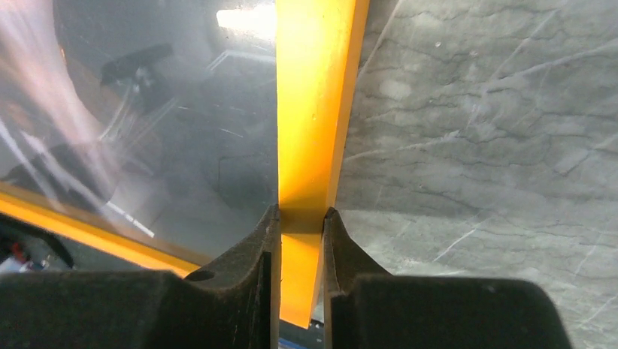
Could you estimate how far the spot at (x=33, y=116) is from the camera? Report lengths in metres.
Approximately 0.179 m

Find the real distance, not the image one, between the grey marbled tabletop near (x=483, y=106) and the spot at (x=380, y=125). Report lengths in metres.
Approximately 0.034 m

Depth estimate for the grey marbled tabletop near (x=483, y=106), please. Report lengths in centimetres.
Approximately 10.1 cm

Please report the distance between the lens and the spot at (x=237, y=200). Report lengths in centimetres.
Approximately 18.0 cm

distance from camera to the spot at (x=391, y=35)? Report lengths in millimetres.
Approximately 96 mm

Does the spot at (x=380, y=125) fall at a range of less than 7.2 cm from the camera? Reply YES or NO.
NO

